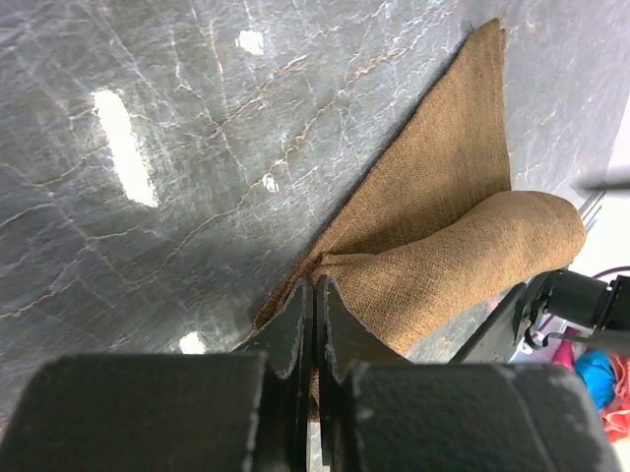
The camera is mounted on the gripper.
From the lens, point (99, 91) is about 8.8 centimeters away.
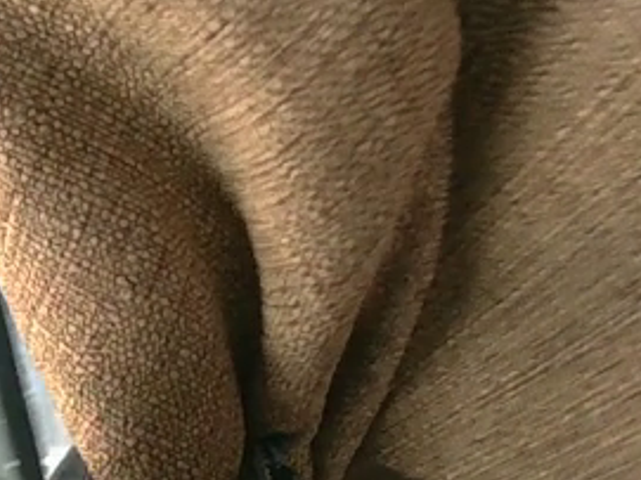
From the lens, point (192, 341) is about 10.7 centimeters away.
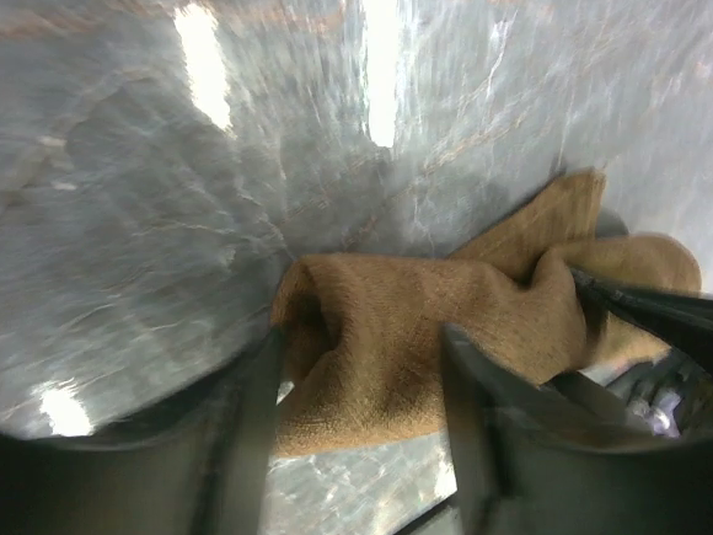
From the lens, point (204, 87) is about 11.3 centimeters away.
